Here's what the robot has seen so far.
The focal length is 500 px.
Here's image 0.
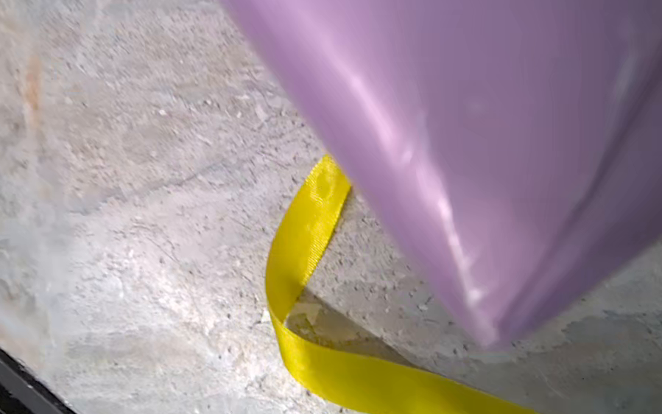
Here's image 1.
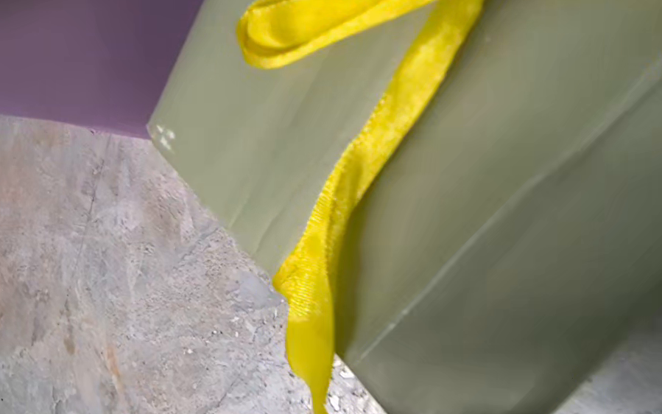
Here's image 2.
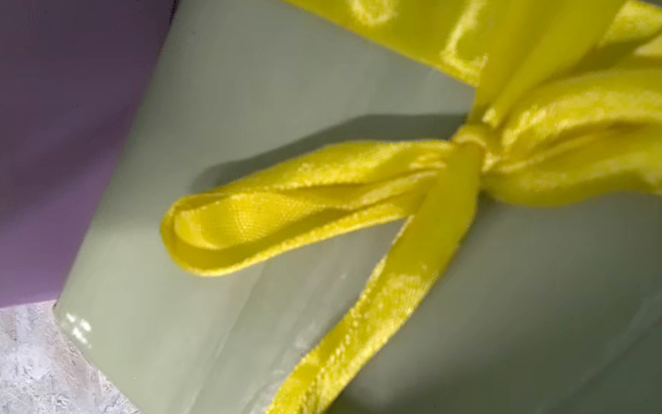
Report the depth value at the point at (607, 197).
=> 8.7cm
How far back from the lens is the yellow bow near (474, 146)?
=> 9.1cm
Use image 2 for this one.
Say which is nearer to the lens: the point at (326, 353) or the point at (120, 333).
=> The point at (326, 353)
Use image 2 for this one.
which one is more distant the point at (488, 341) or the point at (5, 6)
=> The point at (5, 6)
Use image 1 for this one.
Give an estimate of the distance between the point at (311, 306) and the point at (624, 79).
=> 8.0cm
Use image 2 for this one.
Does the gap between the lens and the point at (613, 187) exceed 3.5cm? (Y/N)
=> Y
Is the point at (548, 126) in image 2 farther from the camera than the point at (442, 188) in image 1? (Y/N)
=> N
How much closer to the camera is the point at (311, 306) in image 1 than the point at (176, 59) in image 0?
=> 6.6cm
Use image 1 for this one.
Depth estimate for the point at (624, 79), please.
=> 9.5cm
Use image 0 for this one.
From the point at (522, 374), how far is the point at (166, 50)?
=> 17.1cm
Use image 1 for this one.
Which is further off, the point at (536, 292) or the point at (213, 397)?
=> The point at (213, 397)
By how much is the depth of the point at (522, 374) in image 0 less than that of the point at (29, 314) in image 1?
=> 12.7cm
